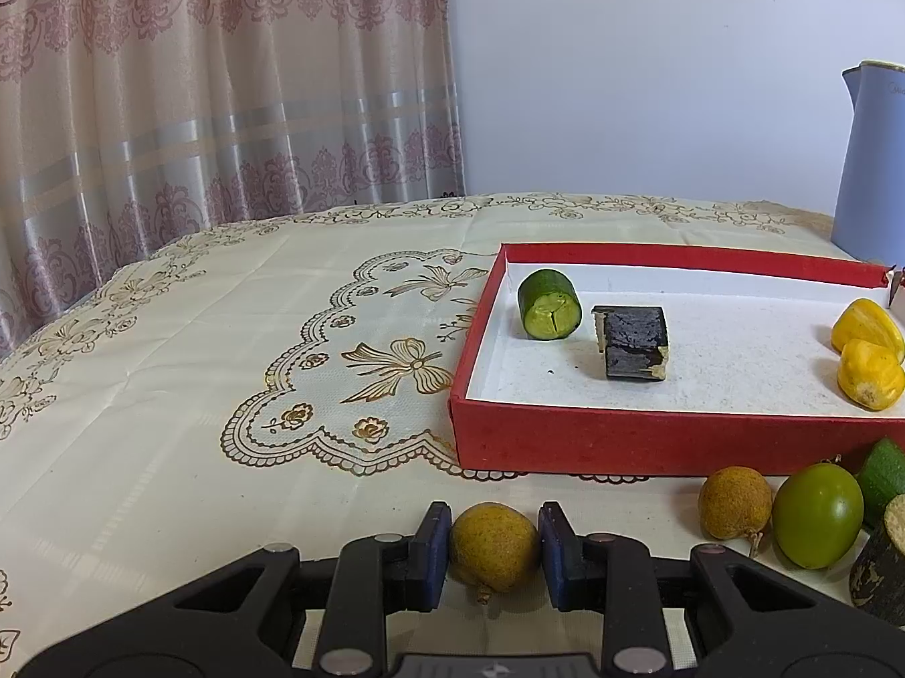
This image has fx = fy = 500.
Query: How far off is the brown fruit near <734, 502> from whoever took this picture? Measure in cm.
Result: 15
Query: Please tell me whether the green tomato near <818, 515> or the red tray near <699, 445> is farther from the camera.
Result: red tray
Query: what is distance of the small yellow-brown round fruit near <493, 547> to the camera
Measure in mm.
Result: 129
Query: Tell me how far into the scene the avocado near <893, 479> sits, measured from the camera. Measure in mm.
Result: 140
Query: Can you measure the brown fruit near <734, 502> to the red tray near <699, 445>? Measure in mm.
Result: 28
